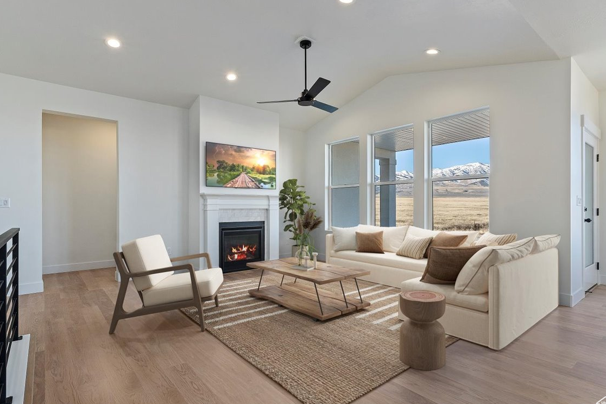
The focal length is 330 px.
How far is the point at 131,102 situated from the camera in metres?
5.39

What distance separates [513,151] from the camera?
4.33m

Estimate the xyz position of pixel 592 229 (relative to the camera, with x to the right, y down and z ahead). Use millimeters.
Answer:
(4025, 383, 4723)

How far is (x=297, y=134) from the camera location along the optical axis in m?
7.49

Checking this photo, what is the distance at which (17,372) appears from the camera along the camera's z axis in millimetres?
2189

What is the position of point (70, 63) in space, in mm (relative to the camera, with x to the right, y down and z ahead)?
(-3017, -1797, 4212)

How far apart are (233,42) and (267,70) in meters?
0.88

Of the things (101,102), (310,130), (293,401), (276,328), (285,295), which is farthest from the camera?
(310,130)

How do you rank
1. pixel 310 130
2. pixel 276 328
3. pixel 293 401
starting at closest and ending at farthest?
pixel 293 401, pixel 276 328, pixel 310 130

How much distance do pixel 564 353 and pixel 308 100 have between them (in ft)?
11.2

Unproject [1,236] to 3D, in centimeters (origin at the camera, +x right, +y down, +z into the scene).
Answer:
(-188, 21, 201)

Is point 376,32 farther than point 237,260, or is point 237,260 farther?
point 237,260

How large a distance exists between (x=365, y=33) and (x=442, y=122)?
76.9 inches

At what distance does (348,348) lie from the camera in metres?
2.64

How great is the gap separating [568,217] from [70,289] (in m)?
6.39

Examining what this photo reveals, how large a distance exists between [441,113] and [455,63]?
2.31ft

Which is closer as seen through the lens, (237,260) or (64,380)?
(64,380)

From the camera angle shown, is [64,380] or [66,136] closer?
[64,380]

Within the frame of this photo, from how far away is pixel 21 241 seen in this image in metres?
4.30

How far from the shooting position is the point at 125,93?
5171 mm

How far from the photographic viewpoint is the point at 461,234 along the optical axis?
14.4 ft

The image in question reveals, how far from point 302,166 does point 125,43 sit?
14.3 ft

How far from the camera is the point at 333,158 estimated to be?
276 inches
